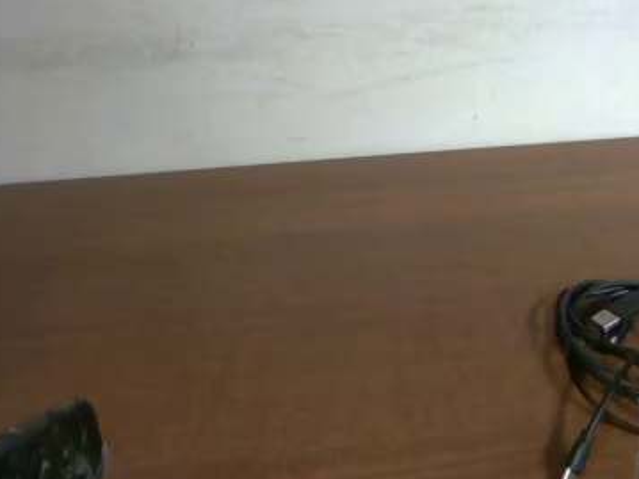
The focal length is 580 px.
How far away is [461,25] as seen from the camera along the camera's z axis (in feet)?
1.814

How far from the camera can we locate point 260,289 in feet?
1.419

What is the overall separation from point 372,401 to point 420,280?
121 mm

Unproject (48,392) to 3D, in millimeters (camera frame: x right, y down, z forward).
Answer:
(-159, 91, 365)

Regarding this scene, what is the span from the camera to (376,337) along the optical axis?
372 mm

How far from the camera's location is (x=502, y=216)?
0.484 m

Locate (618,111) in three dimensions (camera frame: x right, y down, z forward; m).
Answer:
(0.323, -0.139, 0.588)

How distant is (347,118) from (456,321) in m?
0.298

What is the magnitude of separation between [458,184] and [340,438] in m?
0.311

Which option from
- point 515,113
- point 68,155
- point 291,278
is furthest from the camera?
point 68,155

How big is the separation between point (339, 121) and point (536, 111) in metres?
0.211

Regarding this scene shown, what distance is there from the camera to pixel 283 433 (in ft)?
1.034

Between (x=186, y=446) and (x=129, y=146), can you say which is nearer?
(x=186, y=446)

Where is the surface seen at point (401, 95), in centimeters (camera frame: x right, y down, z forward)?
(8.6, -14.9, 59.1)

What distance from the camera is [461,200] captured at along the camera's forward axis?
1.695 feet

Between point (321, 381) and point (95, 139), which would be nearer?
point (321, 381)

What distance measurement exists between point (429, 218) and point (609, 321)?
0.639ft

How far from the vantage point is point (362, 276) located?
1.416 feet

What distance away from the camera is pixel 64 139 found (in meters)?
0.629

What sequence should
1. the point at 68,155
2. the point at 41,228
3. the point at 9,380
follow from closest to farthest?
the point at 9,380 < the point at 41,228 < the point at 68,155

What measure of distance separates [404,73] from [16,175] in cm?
42.4

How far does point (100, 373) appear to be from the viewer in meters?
0.375

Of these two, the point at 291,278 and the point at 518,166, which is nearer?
the point at 291,278
